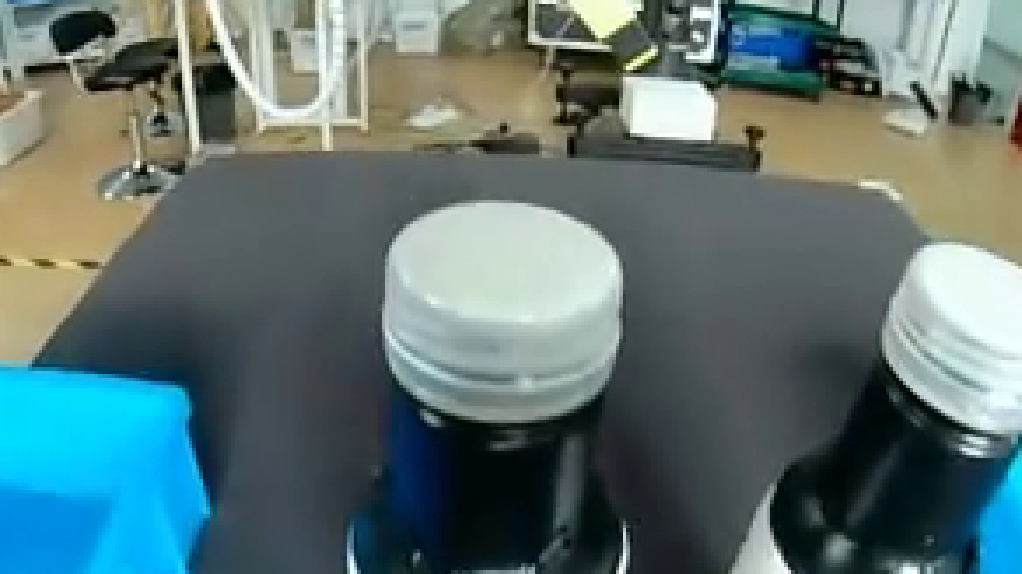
Query: For my lab report, what is the width of the cap near (505, 295), in centimeters?
Result: around 3.7 centimeters
